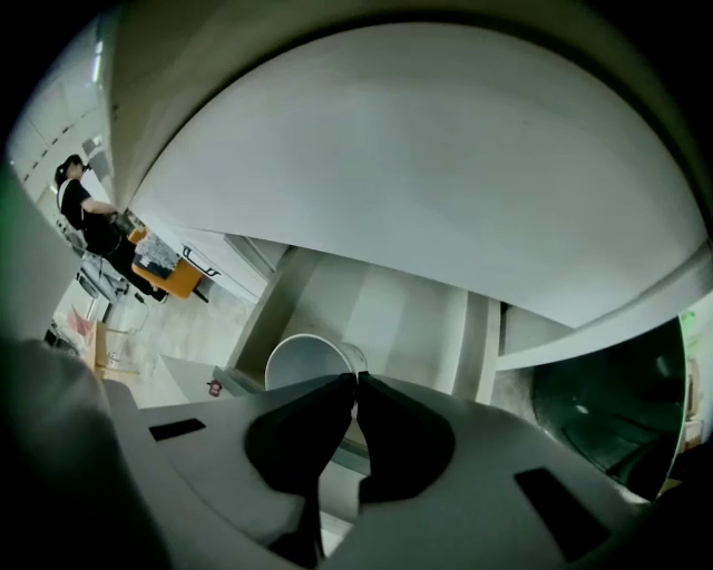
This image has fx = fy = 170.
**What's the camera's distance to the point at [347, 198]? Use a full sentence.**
In camera coordinates, the point at [347, 198] has a depth of 2.4 in.

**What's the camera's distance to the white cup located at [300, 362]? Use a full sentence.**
In camera coordinates, the white cup located at [300, 362] has a depth of 5.4 in.

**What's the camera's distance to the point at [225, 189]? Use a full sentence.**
In camera coordinates, the point at [225, 189] has a depth of 3.0 in.

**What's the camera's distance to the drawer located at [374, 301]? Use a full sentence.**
In camera coordinates, the drawer located at [374, 301] has a depth of 9.1 in.

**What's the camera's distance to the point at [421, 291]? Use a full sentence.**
In camera coordinates, the point at [421, 291] has a depth of 8.8 in.

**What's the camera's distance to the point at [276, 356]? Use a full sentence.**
In camera coordinates, the point at [276, 356] has a depth of 5.0 in.

